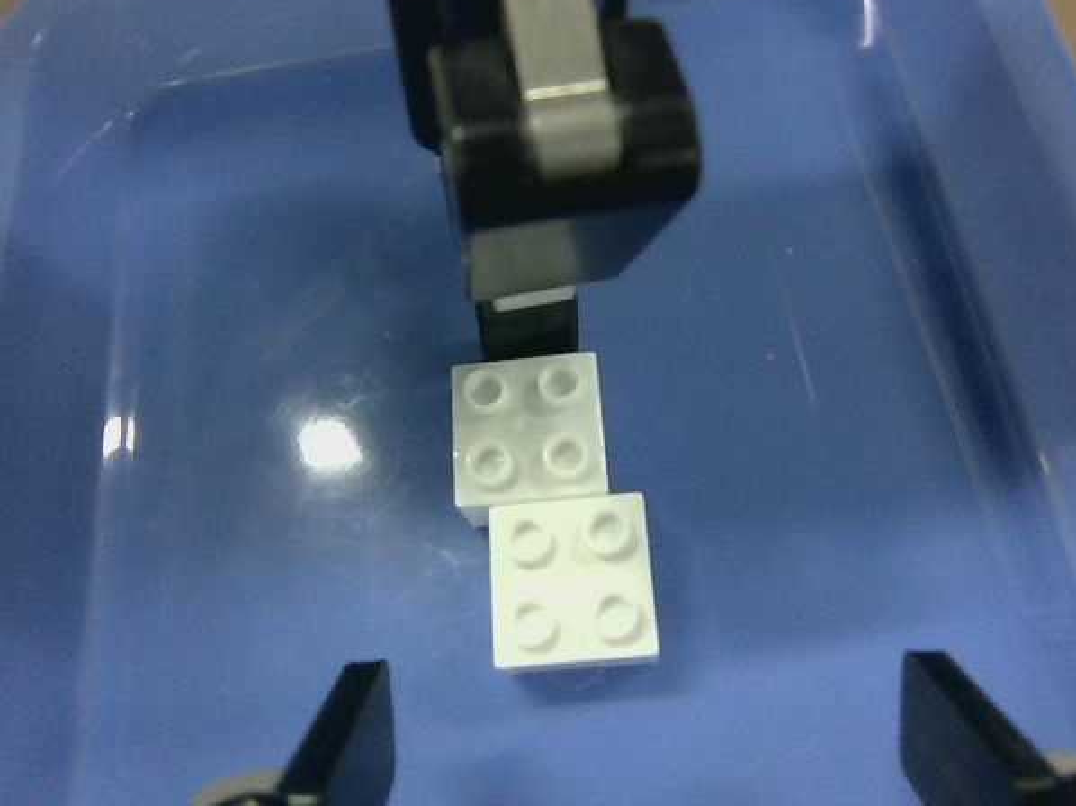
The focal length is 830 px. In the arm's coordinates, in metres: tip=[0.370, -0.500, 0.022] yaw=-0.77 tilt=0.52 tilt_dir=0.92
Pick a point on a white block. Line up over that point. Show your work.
White block: pixel (573, 603)
Where the gripper would land: (643, 686)
Offset right in the image ≈ -0.013 m
Offset up in the image ≈ 0.014 m
Image right, in the arm's axes = (cos(yaw), sin(yaw)) = (cos(-0.77), sin(-0.77)) = (0.718, -0.696)
Image up, in the arm's axes = (-sin(yaw), cos(yaw)) = (0.696, 0.718)
Move = offset right × image right + offset up × image up = -0.013 × (0.718, -0.696) + 0.014 × (0.696, 0.718) = (0.000, 0.019) m
Goal = tip + move = (0.370, -0.500) + (0.000, 0.019) = (0.370, -0.481) m
Distance to move = √(0.000² + 0.019²) = 0.019 m
Lined up already (within 0.02 m)? 0.019 < 0.02, so yes
